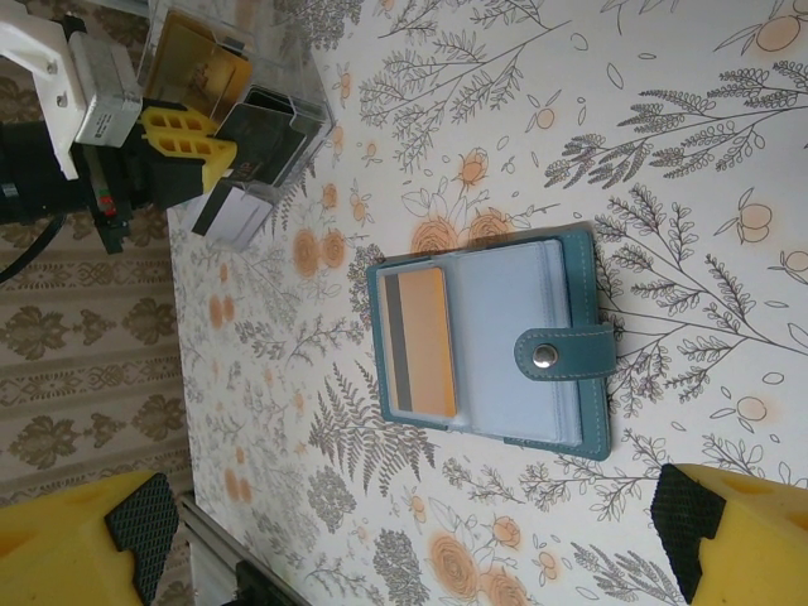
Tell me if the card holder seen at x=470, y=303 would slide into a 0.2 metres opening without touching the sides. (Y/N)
Y.
